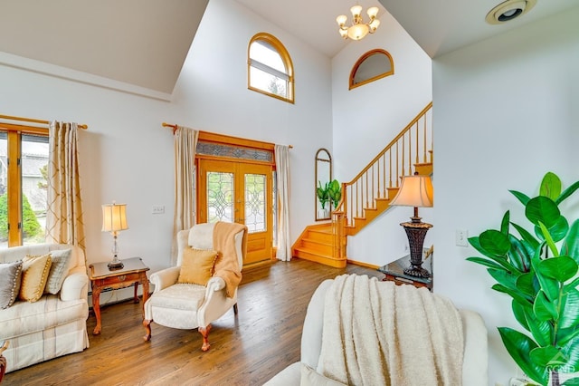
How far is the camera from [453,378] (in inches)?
36.6

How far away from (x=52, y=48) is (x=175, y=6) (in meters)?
1.39

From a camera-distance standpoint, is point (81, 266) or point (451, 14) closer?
point (451, 14)

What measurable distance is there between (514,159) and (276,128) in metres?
4.14

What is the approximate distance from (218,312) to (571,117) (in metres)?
2.95

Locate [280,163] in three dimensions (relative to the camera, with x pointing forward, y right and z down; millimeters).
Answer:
(5086, -195, -602)

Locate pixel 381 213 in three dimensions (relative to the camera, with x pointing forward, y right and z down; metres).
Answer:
(4.55, 1.68, 0.37)

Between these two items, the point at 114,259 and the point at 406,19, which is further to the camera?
the point at 114,259

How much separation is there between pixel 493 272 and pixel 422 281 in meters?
0.88

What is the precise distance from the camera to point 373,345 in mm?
1029

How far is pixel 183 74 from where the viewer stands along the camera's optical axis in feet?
12.7

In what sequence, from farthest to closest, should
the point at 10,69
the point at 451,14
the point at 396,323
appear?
the point at 10,69 → the point at 451,14 → the point at 396,323

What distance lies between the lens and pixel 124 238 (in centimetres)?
328

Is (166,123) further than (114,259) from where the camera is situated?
Yes

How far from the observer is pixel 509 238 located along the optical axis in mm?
1241

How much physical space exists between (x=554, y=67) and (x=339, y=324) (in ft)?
6.05

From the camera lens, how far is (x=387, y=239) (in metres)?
4.48

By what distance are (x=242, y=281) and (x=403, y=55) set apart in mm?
5374

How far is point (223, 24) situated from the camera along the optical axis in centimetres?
438

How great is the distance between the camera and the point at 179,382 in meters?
1.86

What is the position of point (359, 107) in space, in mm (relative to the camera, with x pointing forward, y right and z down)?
(5832, 1647, -2008)

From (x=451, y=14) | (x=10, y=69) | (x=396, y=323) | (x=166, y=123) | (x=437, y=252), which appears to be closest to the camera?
(x=396, y=323)

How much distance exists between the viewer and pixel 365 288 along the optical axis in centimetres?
118
